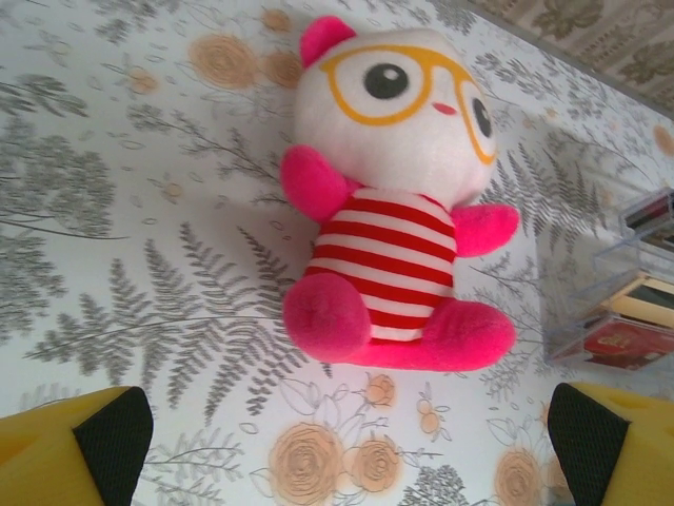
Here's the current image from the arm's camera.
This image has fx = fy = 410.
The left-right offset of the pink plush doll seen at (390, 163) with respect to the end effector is 2cm right.
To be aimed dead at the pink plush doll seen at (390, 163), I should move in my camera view up.
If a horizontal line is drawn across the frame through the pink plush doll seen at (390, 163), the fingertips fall below it.
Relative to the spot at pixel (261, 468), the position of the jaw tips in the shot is higher.
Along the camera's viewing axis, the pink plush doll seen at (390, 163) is 20cm out.
